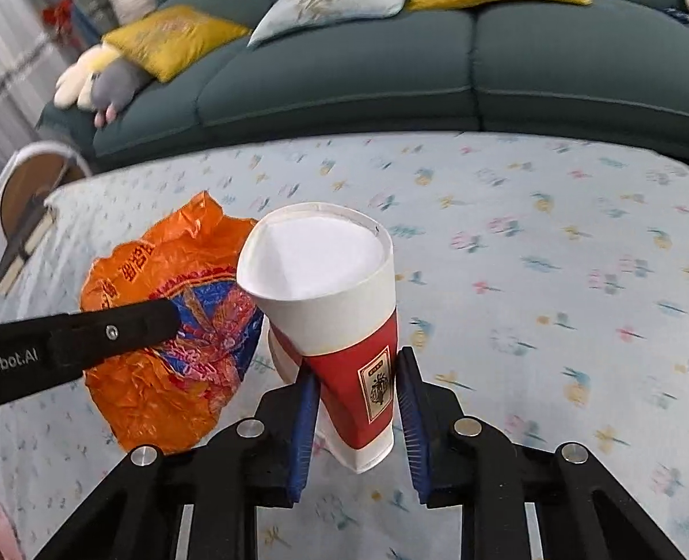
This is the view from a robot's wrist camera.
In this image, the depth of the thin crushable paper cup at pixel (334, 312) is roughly 3.6 inches.
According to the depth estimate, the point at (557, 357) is 6.7 inches from the camera.
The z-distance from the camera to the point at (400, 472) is 6.6 inches.
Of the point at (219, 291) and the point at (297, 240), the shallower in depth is the point at (297, 240).
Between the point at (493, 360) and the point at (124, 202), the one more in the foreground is the point at (493, 360).
